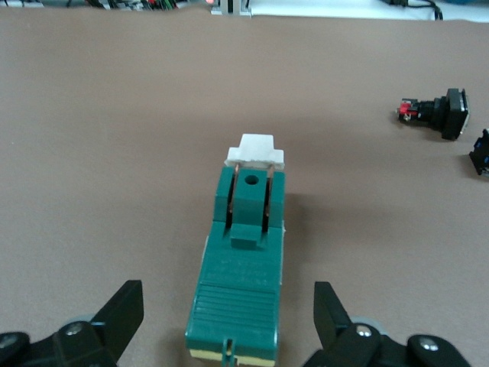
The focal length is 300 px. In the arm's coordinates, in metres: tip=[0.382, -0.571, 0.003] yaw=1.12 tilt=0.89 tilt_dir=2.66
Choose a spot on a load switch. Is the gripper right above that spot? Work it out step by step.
Load switch: at (238, 293)
Going straight down, the gripper lands at: (228, 298)
Error right in the picture ≈ 0.005 m
Error up in the picture ≈ -0.006 m
Picture right, in the arm's axes = (cos(yaw), sin(yaw)) = (cos(1.12), sin(1.12)) = (0.436, 0.900)
Picture up, in the arm's axes = (-sin(yaw), cos(yaw)) = (-0.900, 0.436)
Move = error right * picture right + error up * picture up = 0.005 * (0.436, 0.900) + (-0.006) * (-0.900, 0.436) = (0.008, 0.002) m
Target = tip + move = (0.382, -0.571) + (0.008, 0.002) = (0.390, -0.569) m
Length of the move = sqrt(0.008^2 + 0.002^2) = 0.008 m
Lined up (within 0.02 m)? 0.008 < 0.02, so yes
